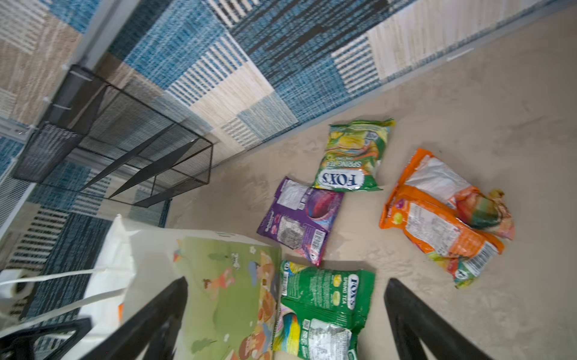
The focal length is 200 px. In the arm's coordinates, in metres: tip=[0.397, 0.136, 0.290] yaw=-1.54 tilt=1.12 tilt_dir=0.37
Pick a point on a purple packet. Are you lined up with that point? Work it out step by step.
Purple packet: pixel (299, 219)
Going straight down, the gripper lands at: (392, 302)
Offset right in the picture ≈ -0.126 m
Offset up in the picture ≈ 0.134 m
Picture right, in the arm's axes = (cos(yaw), sin(yaw)) = (cos(-1.54), sin(-1.54)) = (0.031, -1.000)
Picture up, in the arm's axes = (-sin(yaw), cos(yaw)) = (1.000, 0.031)
Move = offset right · picture right + offset up · picture up = -0.126 · (0.031, -1.000) + 0.134 · (1.000, 0.031) = (0.130, 0.130) m
Goal = tip + move = (0.397, 0.136) + (0.130, 0.130) = (0.527, 0.266) m
Distance to move = √(0.130² + 0.130²) = 0.184 m
Lined up (within 0.02 m)? 0.184 ≥ 0.02, so no
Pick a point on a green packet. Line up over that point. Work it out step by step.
Green packet: pixel (325, 299)
Going straight down, the gripper lands at: (392, 302)
Offset right in the picture ≈ -0.088 m
Offset up in the picture ≈ 0.007 m
Picture right, in the arm's axes = (cos(yaw), sin(yaw)) = (cos(-1.54), sin(-1.54)) = (0.031, -1.000)
Picture up, in the arm's axes = (-sin(yaw), cos(yaw)) = (1.000, 0.031)
Move = offset right · picture right + offset up · picture up = -0.088 · (0.031, -1.000) + 0.007 · (1.000, 0.031) = (0.004, 0.088) m
Goal = tip + move = (0.397, 0.136) + (0.004, 0.088) = (0.401, 0.224) m
Distance to move = √(0.004² + 0.088²) = 0.088 m
Lined up before the move (within 0.02 m)? 0.088 ≥ 0.02, so no
